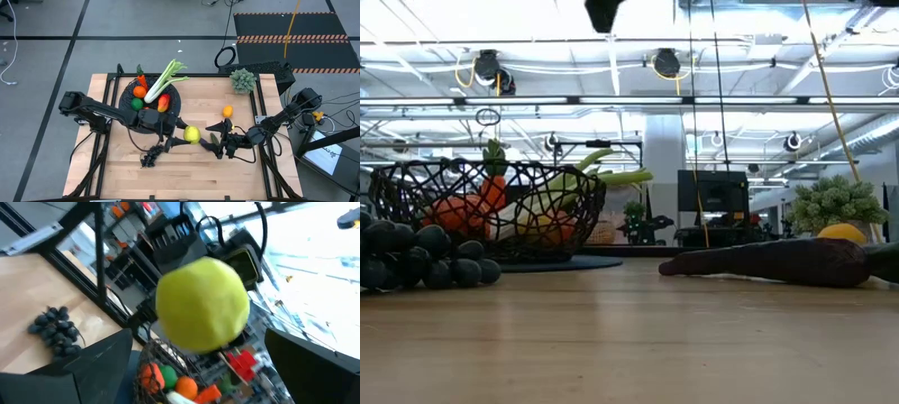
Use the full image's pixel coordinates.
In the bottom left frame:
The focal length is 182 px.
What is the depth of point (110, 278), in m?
3.297
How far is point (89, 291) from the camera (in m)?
0.578
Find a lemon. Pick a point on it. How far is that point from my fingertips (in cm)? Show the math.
Where the fingertips would meet: at (198, 334), depth ~ 10.9 cm
Lemon: at (202, 312), depth ~ 12.1 cm
Forward = object depth - fingertip depth = 12.1 - 10.9 = 1.2 cm
Right of the fingertips ~ 0.4 cm
Down from the fingertips ~ -1.3 cm
Total distance = sqrt(forward**2 + right**2 + down**2) = sqrt(1.2**2 + 0.4**2 + (-1.3)**2) = 1.8 cm
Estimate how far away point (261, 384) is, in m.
3.386
